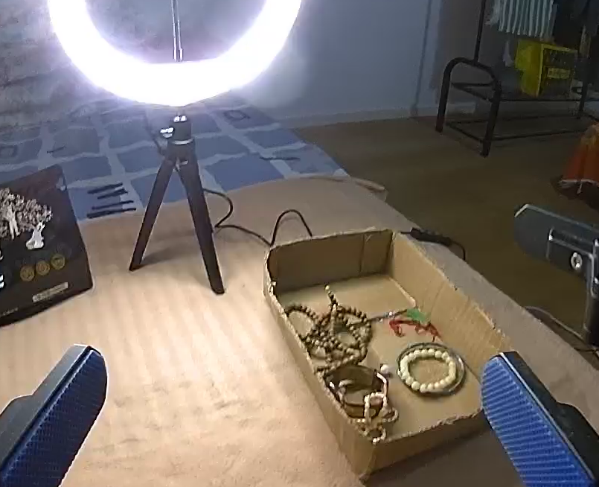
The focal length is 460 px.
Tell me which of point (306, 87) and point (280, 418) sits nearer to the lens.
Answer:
Point (280, 418)
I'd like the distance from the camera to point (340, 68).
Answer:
2.0 m
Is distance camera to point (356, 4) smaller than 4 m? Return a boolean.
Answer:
True
